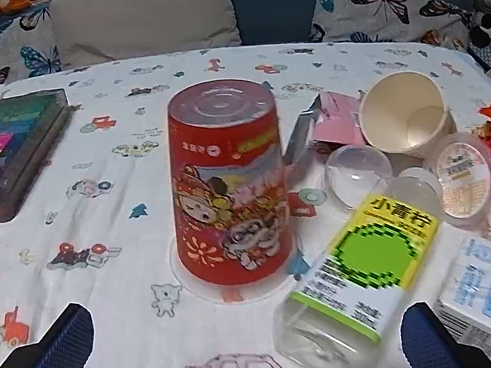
Q1. Would moving the red cartoon cup rightward in the camera view bring it horizontally closer to the bottle at (336, 322)?
A1. yes

Q2. Would pulling the bottle at (336, 322) toward the red cartoon cup mean dragging it to the right in the image?
A2. no

Q3. If you slide a sheet of paper up over the printed photo from its bottom edge, which of the red cartoon cup or the bottle at (336, 322) gets hidden first?
A3. the bottle

